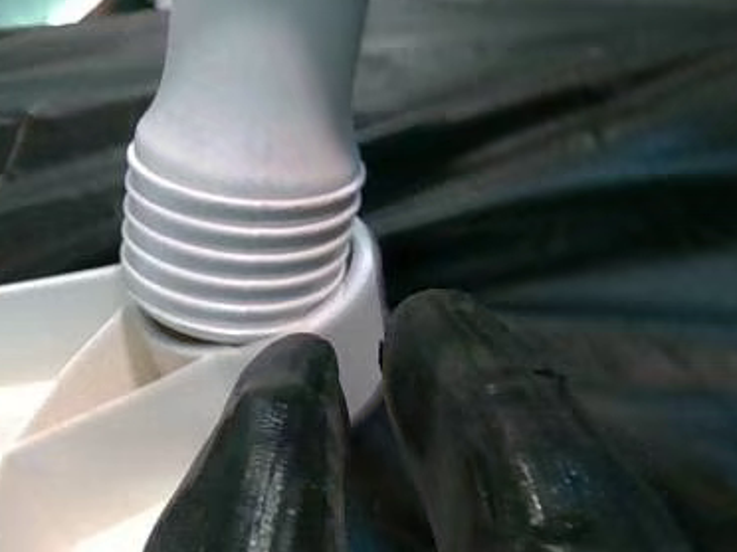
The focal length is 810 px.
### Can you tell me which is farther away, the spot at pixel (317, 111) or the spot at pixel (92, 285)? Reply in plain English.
I'd go with the spot at pixel (92, 285).

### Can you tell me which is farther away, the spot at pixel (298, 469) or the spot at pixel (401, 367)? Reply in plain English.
I'd go with the spot at pixel (401, 367).

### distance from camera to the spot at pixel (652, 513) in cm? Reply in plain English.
Around 6.4 cm.

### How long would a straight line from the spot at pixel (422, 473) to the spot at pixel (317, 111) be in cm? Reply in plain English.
approx 10.7 cm

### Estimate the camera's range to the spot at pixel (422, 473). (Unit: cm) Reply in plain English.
8.2 cm or so.

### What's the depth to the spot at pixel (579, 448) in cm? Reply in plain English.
It's about 6.8 cm away.

